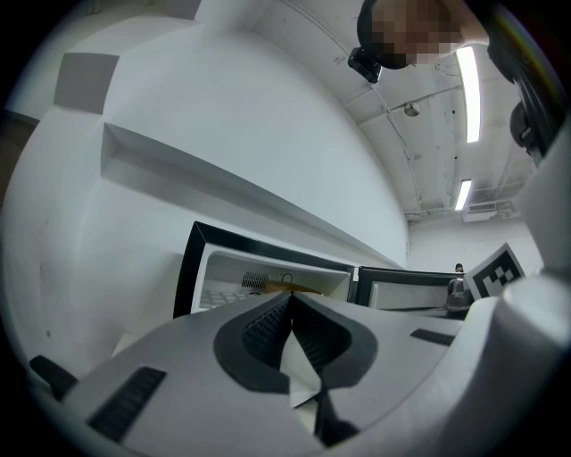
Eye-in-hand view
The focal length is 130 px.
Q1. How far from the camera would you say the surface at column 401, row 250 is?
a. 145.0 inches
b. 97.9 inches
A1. b.

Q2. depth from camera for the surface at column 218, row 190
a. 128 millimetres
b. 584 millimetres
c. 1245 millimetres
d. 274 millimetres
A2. b.

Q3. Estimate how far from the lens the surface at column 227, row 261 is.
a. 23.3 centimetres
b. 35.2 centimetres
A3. b.

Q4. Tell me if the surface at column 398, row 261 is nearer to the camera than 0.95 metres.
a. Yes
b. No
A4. b.

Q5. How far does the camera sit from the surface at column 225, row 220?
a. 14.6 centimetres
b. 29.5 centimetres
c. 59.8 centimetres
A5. c.

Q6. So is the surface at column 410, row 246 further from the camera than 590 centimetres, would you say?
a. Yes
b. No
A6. b.

